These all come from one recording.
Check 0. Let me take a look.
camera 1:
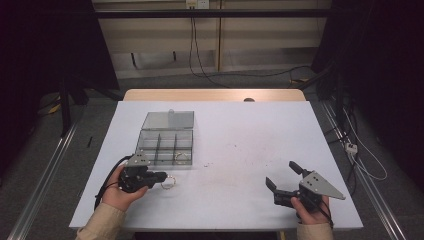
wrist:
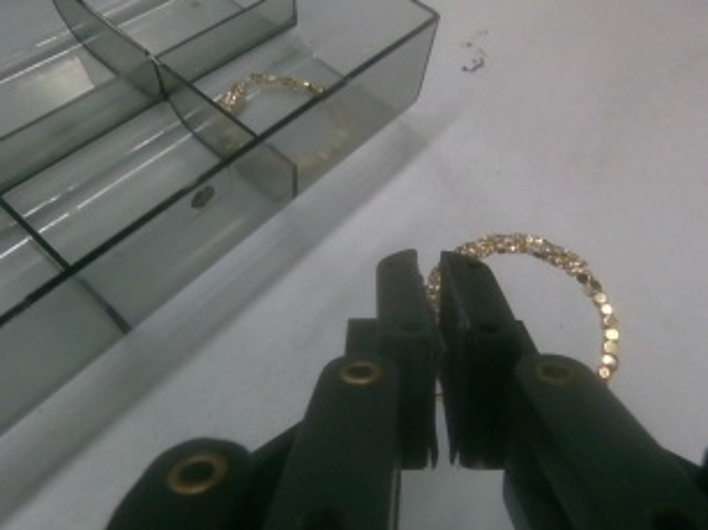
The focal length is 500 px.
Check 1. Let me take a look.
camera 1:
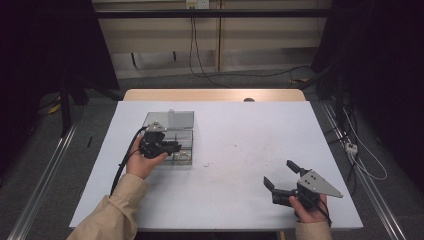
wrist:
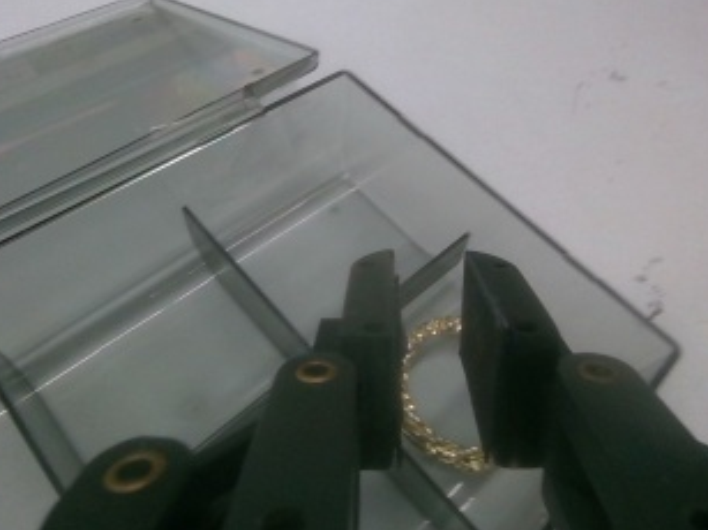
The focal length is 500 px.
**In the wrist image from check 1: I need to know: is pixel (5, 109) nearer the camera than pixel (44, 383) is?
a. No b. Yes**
a

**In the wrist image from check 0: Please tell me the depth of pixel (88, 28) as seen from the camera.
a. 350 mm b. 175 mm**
b

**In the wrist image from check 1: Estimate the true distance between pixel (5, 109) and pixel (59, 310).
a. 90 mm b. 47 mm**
a

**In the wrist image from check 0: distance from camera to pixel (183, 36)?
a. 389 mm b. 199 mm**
b

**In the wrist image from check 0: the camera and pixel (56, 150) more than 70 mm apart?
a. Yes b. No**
a

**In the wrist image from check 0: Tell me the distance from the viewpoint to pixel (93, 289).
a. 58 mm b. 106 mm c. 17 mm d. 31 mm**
b

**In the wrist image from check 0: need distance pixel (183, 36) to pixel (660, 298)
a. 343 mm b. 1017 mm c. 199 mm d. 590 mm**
c

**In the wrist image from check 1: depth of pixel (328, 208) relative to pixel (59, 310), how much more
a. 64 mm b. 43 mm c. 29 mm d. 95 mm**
c

